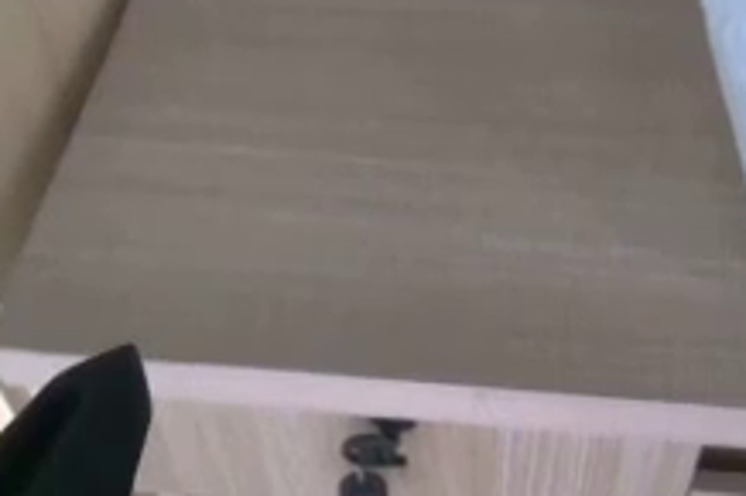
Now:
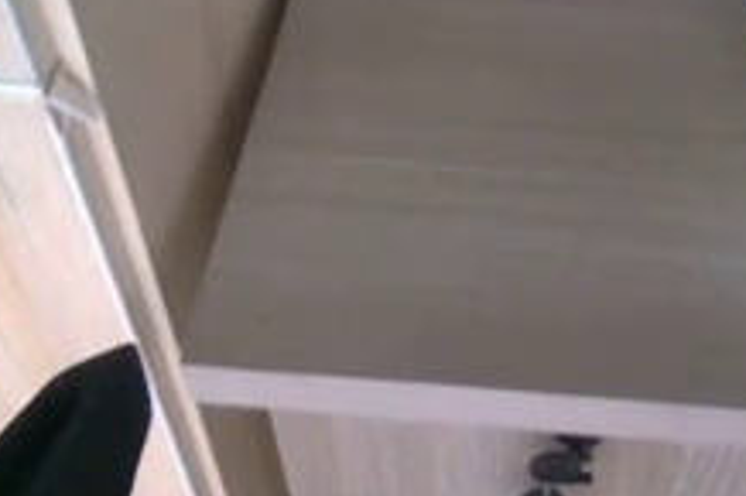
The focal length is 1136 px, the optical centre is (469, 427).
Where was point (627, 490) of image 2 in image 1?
[454, 475]
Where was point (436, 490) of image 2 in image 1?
[269, 475]
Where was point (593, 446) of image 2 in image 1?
[406, 430]
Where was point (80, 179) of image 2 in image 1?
out of view
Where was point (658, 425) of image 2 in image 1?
[458, 408]
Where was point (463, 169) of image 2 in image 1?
[289, 154]
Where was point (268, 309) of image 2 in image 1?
[77, 293]
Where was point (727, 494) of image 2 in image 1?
[554, 478]
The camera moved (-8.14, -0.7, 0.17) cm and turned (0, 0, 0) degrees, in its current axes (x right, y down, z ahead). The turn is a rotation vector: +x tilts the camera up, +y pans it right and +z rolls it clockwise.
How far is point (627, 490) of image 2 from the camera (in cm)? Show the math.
In image 1: (454, 475)
Lens distortion: small
Corrected for the turn = (454, 475) rotated by (0, 0, 0) degrees = (454, 475)
Disparity in x = 454 - 627 = -173 px
Pixels from centre = 454 - 469 = -15 px
Depth = (focal length * move right - pixels from centre * move ahead) / disparity = (1136 * (-8.14) - (-15) * 0.17) / (-173) = (-9247.04 - (-2.55)) / (-173) = -9244.49 / (-173) = 53.4 cm
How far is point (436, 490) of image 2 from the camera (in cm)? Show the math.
In image 1: (269, 475)
Lens distortion: small
Corrected for the turn = (269, 475) rotated by (0, 0, 0) degrees = (269, 475)
Disparity in x = 269 - 436 = -167 px
Pixels from centre = 269 - 469 = -200 px
Depth = (focal length * move right - pixels from centre * move ahead) / disparity = (1136 * (-8.14) - (-200) * 0.17) / (-167) = (-9247.04 - (-34)) / (-167) = -9213.04 / (-167) = 55.2 cm
